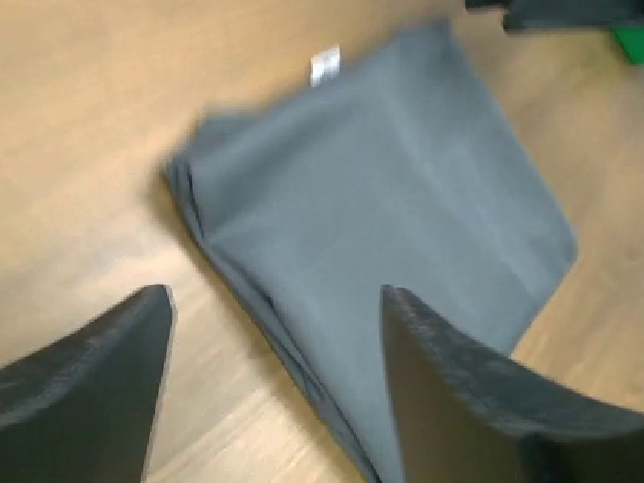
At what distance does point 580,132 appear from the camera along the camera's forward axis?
50.5 centimetres

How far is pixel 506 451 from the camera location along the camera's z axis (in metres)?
0.06

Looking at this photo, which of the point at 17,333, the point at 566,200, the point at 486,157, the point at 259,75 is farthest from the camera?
the point at 566,200

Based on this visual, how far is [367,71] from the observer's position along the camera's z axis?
1.170 feet

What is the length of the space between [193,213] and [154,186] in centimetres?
2.6

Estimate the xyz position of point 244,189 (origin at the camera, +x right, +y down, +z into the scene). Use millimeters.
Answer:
(-38, -26, 293)

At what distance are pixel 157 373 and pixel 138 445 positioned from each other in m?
0.02

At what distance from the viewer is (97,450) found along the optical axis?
9.6 cm

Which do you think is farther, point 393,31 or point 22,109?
point 393,31

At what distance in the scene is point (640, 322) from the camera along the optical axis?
48.0cm

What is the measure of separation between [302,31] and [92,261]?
0.20 meters

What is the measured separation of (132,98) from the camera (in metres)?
0.29

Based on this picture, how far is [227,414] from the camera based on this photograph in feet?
0.91

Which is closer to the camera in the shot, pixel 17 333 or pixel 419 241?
pixel 17 333

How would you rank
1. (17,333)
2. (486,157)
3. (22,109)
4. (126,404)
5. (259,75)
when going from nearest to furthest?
(126,404) → (17,333) → (22,109) → (259,75) → (486,157)

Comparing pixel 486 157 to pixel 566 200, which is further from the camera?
pixel 566 200

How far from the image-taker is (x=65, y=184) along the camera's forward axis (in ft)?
0.86

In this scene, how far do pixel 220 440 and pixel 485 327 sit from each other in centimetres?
18.0

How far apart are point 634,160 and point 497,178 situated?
216mm

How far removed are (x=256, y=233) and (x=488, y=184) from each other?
6.76 inches

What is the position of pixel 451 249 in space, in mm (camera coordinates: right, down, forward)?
(80, 5, 375)

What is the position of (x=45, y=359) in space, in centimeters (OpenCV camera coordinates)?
(-4.5, 1.9, 9.5)

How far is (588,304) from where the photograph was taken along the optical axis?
1.472ft
